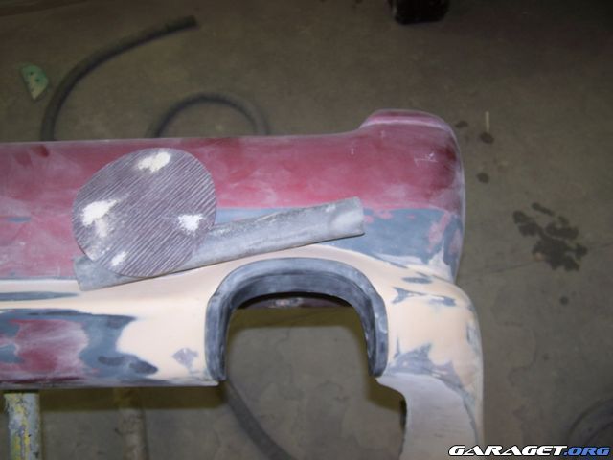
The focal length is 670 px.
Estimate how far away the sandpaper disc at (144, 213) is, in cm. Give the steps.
Edge pixels: (72, 210), (216, 210)
True span: about 14.8 cm
Span in pixels = 216 - 72 = 144 px
Distance = focal length * true span / span in pixels = 670 * 14.8 / 144 = 68.9 cm
